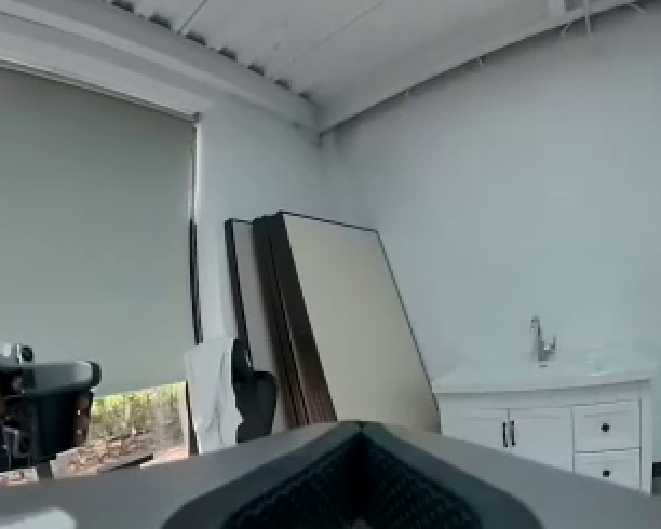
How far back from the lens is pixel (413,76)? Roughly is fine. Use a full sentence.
In camera coordinates, pixel (413,76) has a depth of 2.1 meters.
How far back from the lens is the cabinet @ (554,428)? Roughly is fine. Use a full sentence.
In camera coordinates, the cabinet @ (554,428) has a depth of 1.2 meters.
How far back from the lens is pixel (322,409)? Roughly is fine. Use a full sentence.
In camera coordinates, pixel (322,409) has a depth of 1.5 meters.
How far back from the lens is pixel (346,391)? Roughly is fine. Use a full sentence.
In camera coordinates, pixel (346,391) has a depth of 1.5 meters.
